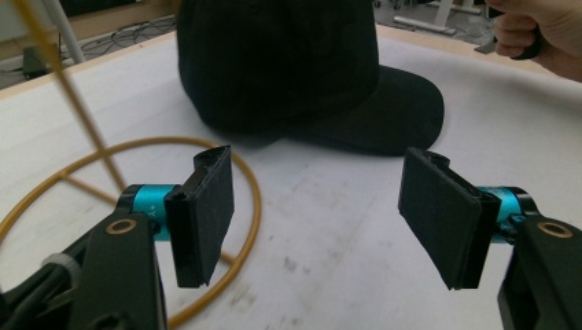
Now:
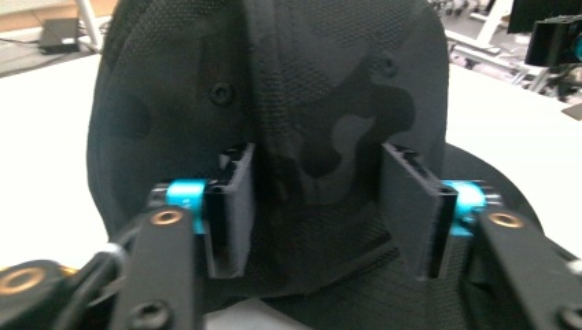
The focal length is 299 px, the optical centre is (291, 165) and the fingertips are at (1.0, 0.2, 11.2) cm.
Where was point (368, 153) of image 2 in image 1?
[330, 46]
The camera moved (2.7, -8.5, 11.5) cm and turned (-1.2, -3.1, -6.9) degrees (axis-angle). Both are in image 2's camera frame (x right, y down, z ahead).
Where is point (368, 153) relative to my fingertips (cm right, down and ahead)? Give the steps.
Same point in image 1: (330, 46)
Lens distortion: small
With the camera's turn undone = (330, 46) rotated by (1.2, 3.1, 6.9) degrees = (362, 44)
Shift in y = 44 − 153 = -109 px
Pixels from centre = 44 − 165 = -121 px
Depth = (focal length × move down − pixels from centre × move ahead) ÷ shift = (299 × (-8.5) − (-121) × 11.5) ÷ (-109) = (-2541.5 − (-1391.5)) ÷ (-109) = -1150 ÷ (-109) = 10.6 cm
Right of the camera = (x − centre x) × depth ÷ focal length = (368 − 291) × 10.6 ÷ 299 = 2.7 cm
Down from the camera = (y − centre y) × depth ÷ focal length = (153 − 165) × 10.6 ÷ 299 = -0.4 cm
Offset = (right, down, depth) − fingertips = (2.7, -0.4, 10.6) − (1.0, 0.2, 11.2) = (1.7, -0.6, -0.6) cm
If I closed now, would that point be between the fingertips? yes
